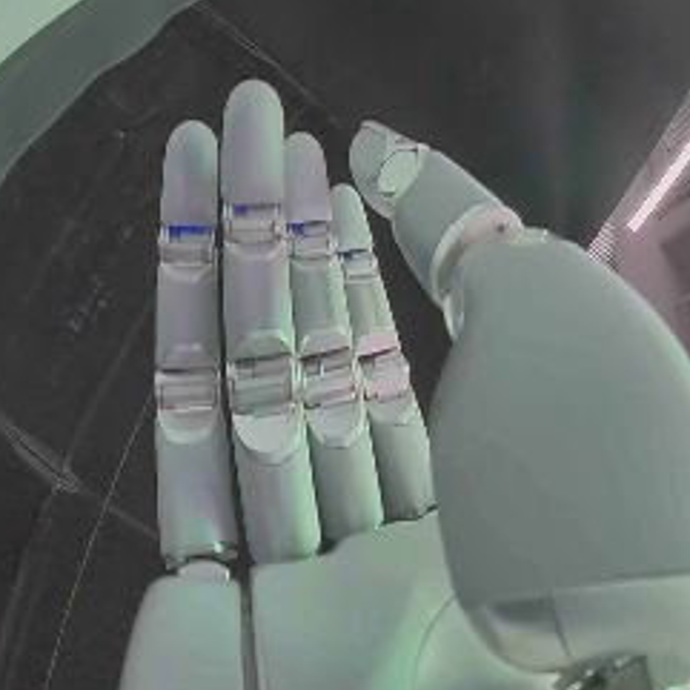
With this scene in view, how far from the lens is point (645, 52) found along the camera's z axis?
70.1cm

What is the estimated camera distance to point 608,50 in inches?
28.26

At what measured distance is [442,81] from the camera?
83.7 centimetres

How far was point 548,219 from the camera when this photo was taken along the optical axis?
1035 mm

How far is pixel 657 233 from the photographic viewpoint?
220.7 centimetres

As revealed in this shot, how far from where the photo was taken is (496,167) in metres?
0.959

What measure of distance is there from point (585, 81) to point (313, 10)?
0.717 metres

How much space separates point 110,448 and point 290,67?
765mm

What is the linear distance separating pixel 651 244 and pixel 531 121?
2074 mm

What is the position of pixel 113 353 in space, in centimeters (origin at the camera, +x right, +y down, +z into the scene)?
(-44.5, 2.2, 69.7)

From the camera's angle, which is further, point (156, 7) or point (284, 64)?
point (284, 64)

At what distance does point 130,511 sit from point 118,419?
0.139 metres

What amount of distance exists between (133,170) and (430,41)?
699 mm

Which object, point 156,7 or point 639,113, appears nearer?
point 156,7

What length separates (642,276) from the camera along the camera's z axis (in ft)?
6.209

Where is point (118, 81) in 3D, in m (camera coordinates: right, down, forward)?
(-0.524, -0.429, 0.721)

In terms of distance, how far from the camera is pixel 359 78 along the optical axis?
2.818 feet

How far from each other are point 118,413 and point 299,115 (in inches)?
25.74

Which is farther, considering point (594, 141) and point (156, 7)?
point (594, 141)

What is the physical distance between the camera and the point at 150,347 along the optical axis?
732mm

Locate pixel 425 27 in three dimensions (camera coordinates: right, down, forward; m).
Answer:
(0.158, -0.588, 0.761)
